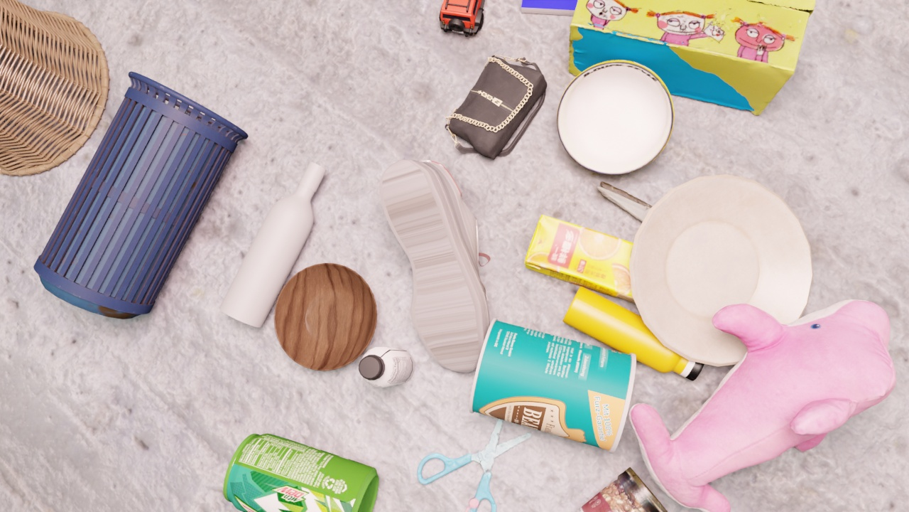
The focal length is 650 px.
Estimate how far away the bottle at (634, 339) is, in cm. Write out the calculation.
Edges: (571, 303), (701, 371)
Actual span ≈ 15.3 cm
Span in the image = √((701 − 571)² + (371 − 303)²) = 147 px
Distance = focal length × actual span / span in the image = 650 × 15.3 / 147 = 67.7 cm
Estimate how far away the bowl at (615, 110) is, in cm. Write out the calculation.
Edges: (557, 117), (673, 117)
Actual span ≈ 12.3 cm
Span in the image = 673 − 557 = 116 px
Distance = focal length × actual span / span in the image = 650 × 12.3 / 116 = 68.9 cm
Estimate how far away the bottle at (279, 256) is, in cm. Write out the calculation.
Edges: (319, 165), (238, 321)
Actual span ≈ 20.2 cm
Span in the image = √((319 − 238)² + (321 − 165)²) = 176 px
Distance = focal length × actual span / span in the image = 650 × 20.2 / 176 = 74.6 cm
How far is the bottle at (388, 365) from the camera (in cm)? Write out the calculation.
Edges: (358, 367), (413, 367)
Actual span ≈ 5.7 cm
Span in the image = 413 − 358 = 55 px
Distance = focal length × actual span / span in the image = 650 × 5.7 / 55 = 67.4 cm
